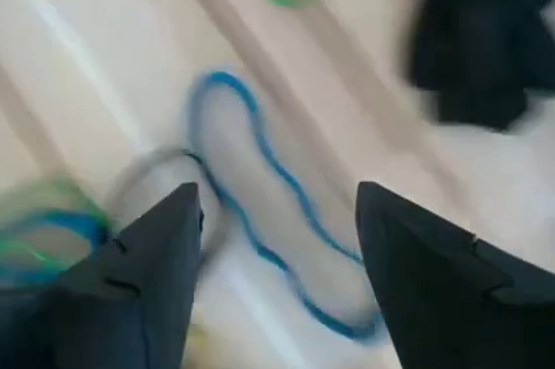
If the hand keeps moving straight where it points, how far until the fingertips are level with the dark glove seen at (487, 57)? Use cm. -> roughly 11.8 centimetres
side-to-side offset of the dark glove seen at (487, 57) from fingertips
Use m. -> right: 0.110 metres
